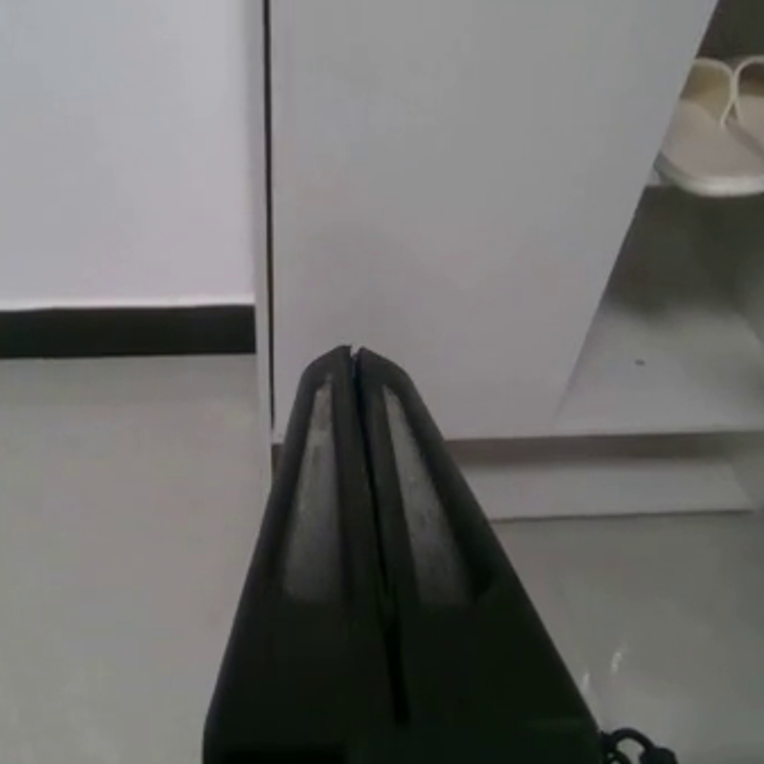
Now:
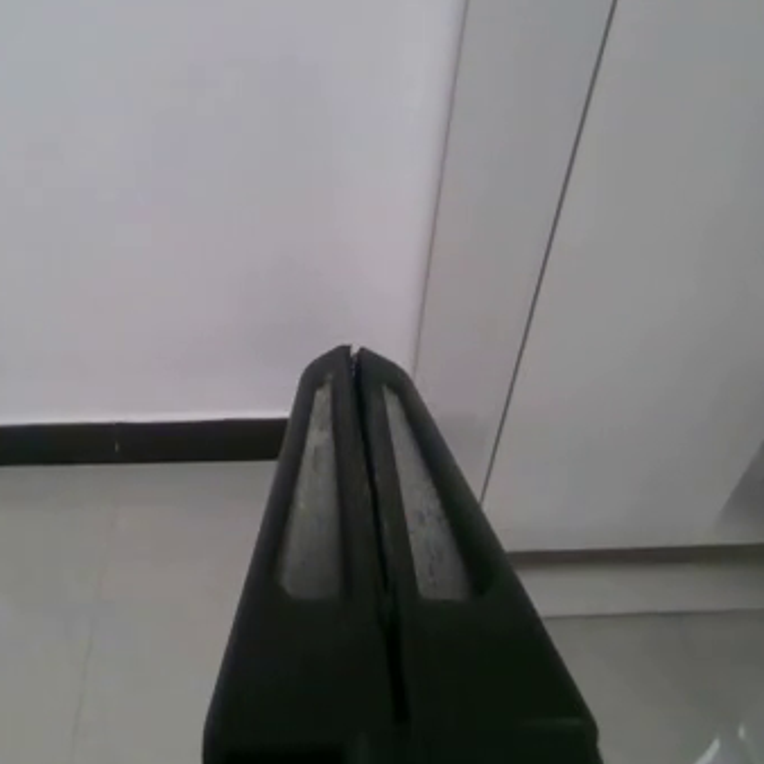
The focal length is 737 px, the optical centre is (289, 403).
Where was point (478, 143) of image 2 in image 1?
out of view
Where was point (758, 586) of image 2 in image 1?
[633, 492]
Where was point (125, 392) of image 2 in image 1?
out of view
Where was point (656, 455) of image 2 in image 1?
[468, 315]
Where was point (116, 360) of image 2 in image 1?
out of view
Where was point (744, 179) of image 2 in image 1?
out of view
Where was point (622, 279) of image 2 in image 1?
[365, 56]
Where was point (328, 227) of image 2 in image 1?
[121, 64]
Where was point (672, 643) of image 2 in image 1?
[528, 553]
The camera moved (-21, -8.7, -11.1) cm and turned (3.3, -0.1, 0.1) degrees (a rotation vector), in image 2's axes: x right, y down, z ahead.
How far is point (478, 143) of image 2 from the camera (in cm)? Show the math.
Match in image 1: out of view, so can't triangulate
Estimated depth ≈ 66.3 cm
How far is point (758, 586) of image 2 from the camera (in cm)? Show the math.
Match in image 1: (633, 492)
Lens distortion: too large to triangulate
Estimated depth ≈ 92.0 cm
